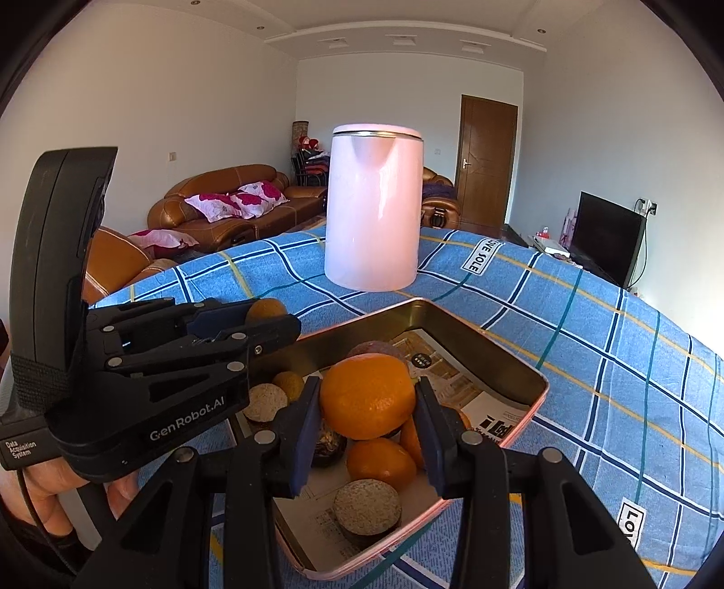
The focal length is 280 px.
**Question:** What's the range from the camera to the surface at (x=556, y=199) (meters)?
**Answer:** 2.17

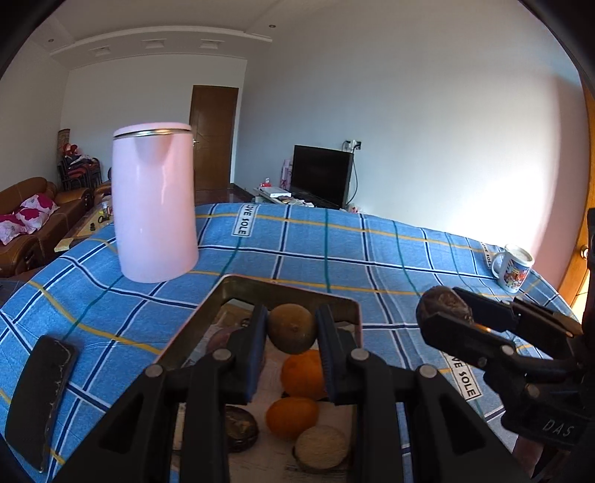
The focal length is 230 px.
**Question:** What's the range from the camera to the surface at (x=207, y=285) (meters)?
**Answer:** 0.29

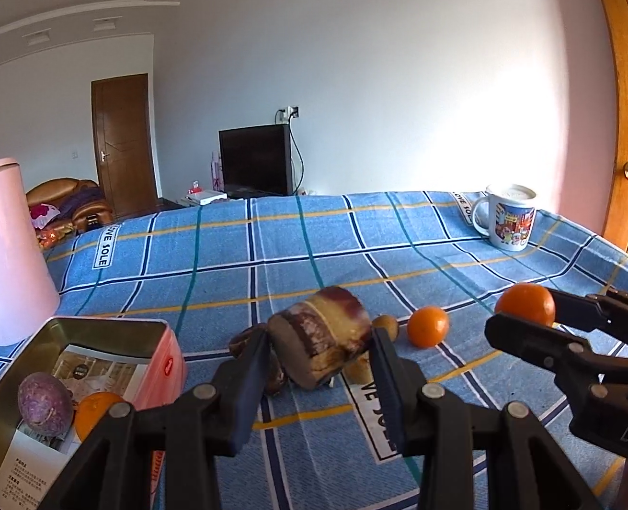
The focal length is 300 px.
**Question:** What's the range from the camera to the surface at (x=319, y=218) (meters)?
**Answer:** 0.44

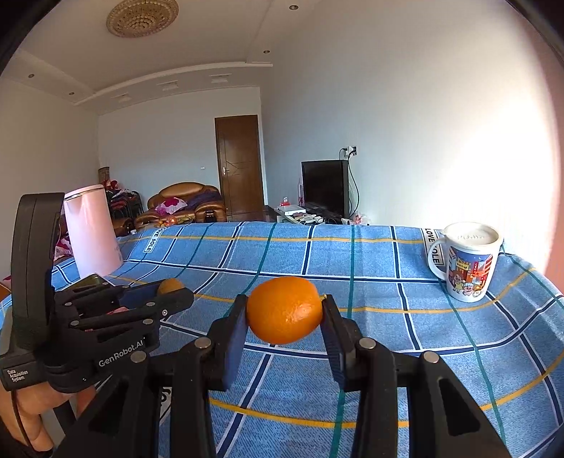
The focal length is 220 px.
**Question:** What's the range from the camera to the surface at (x=237, y=274) (meters)?
**Answer:** 0.37

